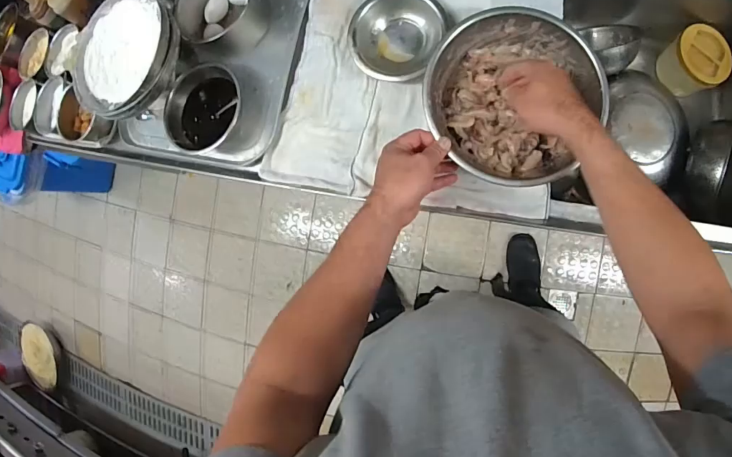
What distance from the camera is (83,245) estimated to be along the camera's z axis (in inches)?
83.17

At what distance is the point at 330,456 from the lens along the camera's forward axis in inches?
10.82

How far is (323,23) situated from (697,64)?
0.792 metres

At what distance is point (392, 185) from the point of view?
50.6cm

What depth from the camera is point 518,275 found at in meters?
1.461

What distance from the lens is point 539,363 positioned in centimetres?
31.7

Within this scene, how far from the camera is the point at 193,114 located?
0.722 meters

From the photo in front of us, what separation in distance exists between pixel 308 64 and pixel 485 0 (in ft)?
1.019

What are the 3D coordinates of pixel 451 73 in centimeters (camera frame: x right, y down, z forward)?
(12.4, -23.2, 62.2)

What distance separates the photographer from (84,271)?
2116mm

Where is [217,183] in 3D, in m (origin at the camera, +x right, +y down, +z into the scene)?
(-0.620, -0.174, 1.754)

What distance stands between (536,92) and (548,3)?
0.878ft

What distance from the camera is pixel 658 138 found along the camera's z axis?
0.746m

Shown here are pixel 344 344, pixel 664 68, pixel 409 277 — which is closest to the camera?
pixel 344 344

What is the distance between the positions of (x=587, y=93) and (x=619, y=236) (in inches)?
10.22

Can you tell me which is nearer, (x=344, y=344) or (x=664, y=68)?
(x=344, y=344)

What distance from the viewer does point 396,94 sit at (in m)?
0.668

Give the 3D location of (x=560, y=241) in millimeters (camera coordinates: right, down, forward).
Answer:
(697, 57, 1482)

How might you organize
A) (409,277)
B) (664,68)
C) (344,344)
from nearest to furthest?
(344,344) → (664,68) → (409,277)

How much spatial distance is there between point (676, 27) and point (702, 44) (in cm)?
8.0

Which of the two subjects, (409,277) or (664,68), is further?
(409,277)

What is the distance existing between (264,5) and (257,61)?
0.113 meters
